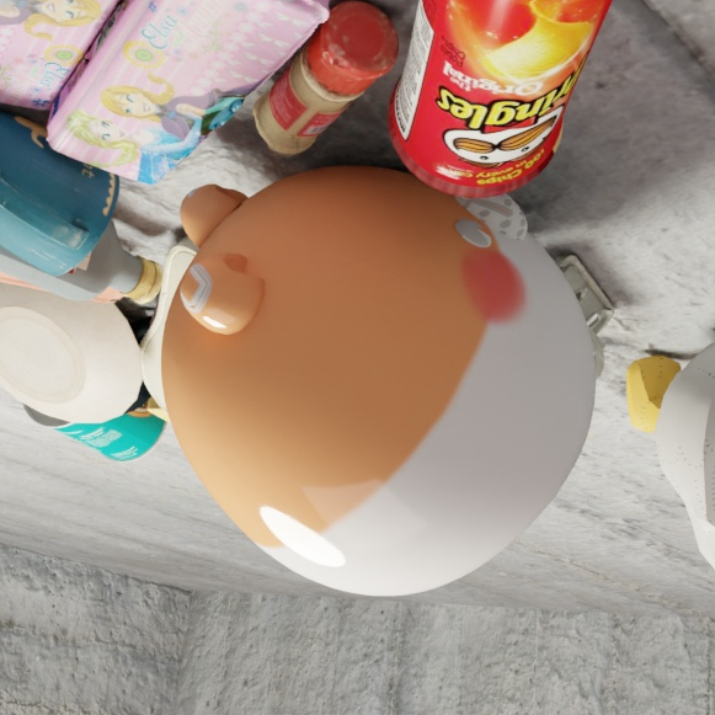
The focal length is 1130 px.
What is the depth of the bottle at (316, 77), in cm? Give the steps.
Edge pixels: (382, 11), (270, 150)
Actual span ≈ 9.5 cm
Span in pixels = sqrt((382 - 270)^2 + (150 - 11)^2) = 179 px
Depth = focal length * actual span / span in pixels = 1130 * 9.5 / 179 = 60.0 cm
